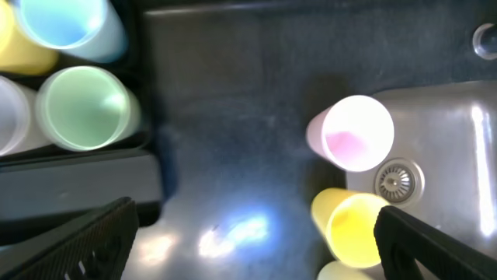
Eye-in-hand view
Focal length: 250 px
<question>In the wrist cam view, is the blue cup at [66, 24] up or down from where the gripper points, and by how much? Give it in mm. Digits only. Use signs: + is up.</question>
<answer>67</answer>
<question>how far forward must the claw go to be level with the blue cup at [66, 24]
Give it in mm. Digits only.</question>
<answer>197</answer>
<question>Tell me the sideways distance I'd have to cover to line up with the blue cup at [66, 24]. Give it in mm. Digits only. Count right as positive.</question>
<answer>-193</answer>
